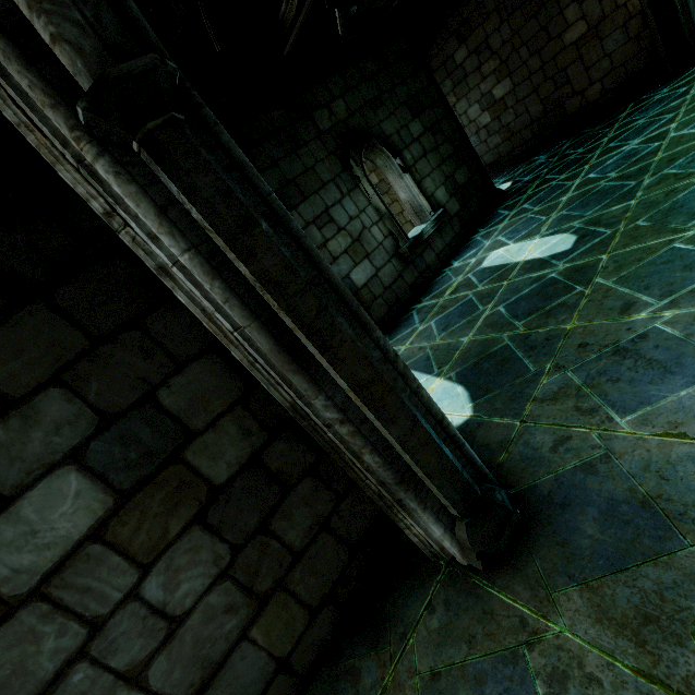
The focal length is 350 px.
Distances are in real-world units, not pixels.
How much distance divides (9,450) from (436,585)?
2.52 m

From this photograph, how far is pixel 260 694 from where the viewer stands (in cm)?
214

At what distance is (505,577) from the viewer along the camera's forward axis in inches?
81.0

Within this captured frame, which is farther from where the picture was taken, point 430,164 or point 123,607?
point 430,164

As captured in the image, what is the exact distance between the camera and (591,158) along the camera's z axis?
6771 millimetres

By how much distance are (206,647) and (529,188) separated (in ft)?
30.7

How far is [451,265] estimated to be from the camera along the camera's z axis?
7.21 metres

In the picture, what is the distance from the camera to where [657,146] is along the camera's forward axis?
5306 mm

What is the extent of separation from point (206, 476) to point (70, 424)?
2.45 ft

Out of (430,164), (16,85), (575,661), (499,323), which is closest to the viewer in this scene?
(16,85)

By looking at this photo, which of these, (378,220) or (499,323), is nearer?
(499,323)

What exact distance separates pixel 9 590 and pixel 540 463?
3.08 m

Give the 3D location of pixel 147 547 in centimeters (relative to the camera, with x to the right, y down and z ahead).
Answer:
(-109, 109, 191)

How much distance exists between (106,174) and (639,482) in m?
3.09

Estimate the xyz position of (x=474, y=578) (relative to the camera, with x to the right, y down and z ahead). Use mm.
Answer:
(784, 1437, 2168)

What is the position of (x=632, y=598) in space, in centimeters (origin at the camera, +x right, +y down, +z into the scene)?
(134, 118, 165)

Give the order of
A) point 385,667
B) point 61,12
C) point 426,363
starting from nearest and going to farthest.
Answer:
point 61,12 → point 385,667 → point 426,363

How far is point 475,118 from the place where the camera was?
35.2 ft

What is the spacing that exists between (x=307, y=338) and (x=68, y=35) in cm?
143

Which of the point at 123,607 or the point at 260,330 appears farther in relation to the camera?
the point at 123,607

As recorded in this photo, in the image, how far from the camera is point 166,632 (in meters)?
1.92

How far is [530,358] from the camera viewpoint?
3.42 metres

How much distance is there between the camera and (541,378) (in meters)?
3.12
